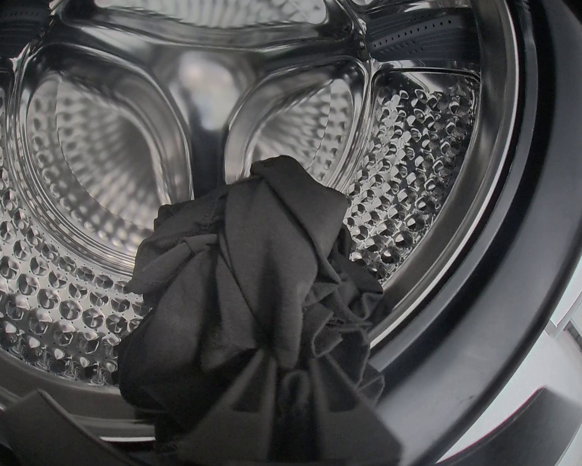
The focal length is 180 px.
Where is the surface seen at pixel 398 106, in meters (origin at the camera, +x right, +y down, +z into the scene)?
(0.162, -0.195, 0.226)

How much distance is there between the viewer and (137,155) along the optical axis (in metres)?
0.155

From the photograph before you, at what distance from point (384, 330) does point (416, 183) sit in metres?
0.221

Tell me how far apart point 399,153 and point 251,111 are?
216 millimetres

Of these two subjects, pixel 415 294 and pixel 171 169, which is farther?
pixel 171 169

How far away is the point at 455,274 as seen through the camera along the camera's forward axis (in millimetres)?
88

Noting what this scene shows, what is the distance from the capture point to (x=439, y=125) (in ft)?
0.608

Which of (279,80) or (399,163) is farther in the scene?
(399,163)

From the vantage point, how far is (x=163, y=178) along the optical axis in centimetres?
17.3

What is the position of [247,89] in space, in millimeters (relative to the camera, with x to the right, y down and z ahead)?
(-44, -148, 159)

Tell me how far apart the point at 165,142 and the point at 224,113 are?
6.5 centimetres

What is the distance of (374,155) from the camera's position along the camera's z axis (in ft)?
0.916

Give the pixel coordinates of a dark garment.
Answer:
(259, 280)

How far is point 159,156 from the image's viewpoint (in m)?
0.158

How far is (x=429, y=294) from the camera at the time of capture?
0.303 ft

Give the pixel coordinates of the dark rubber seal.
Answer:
[514, 259]

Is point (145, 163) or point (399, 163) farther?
point (399, 163)

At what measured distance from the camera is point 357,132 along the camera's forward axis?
0.286 m

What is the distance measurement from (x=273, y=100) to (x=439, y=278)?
230 millimetres
